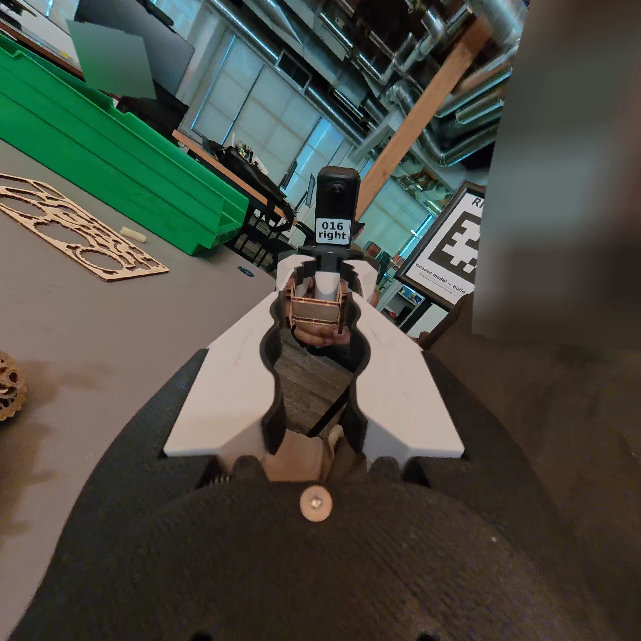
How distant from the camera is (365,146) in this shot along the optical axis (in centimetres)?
481.3

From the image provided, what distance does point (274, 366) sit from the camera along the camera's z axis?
5.756 feet

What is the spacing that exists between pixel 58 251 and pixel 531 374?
40.3cm

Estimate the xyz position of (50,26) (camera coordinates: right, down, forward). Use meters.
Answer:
(-4.317, -4.695, 4.295)

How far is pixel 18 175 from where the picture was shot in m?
0.289

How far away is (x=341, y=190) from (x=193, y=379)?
0.849 feet

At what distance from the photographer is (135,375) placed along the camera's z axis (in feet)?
0.597

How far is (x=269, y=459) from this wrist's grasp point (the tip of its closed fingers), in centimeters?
12.8

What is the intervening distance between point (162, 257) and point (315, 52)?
5.472m

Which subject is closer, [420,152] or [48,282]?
[48,282]

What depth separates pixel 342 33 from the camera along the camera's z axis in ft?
11.154

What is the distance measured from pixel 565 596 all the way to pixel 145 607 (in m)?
0.064

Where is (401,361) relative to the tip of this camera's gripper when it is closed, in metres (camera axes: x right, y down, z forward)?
(0.027, 0.028, -0.064)

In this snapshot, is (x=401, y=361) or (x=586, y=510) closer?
(x=401, y=361)

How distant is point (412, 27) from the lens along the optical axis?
314.2 centimetres

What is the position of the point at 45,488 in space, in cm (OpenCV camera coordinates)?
(-11.5, 7.0, 11.3)

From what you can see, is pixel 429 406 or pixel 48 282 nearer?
pixel 429 406

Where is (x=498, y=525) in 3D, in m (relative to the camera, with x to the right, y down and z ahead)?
(0.034, 0.039, 0.051)

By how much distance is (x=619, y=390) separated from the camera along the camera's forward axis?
6.64 inches

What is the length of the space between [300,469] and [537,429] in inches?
6.70

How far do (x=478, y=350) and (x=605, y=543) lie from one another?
0.494ft

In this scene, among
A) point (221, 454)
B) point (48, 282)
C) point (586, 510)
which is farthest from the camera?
point (48, 282)

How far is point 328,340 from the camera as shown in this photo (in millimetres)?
299

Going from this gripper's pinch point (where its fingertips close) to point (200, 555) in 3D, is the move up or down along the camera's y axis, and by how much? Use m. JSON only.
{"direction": "down", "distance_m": 0.053}

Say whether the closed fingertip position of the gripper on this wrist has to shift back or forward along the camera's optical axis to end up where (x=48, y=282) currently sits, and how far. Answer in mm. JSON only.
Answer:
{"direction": "forward", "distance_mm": 47}

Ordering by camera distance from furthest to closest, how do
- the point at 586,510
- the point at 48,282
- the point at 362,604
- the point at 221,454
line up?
the point at 48,282 > the point at 586,510 > the point at 221,454 > the point at 362,604

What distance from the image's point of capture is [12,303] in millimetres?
169
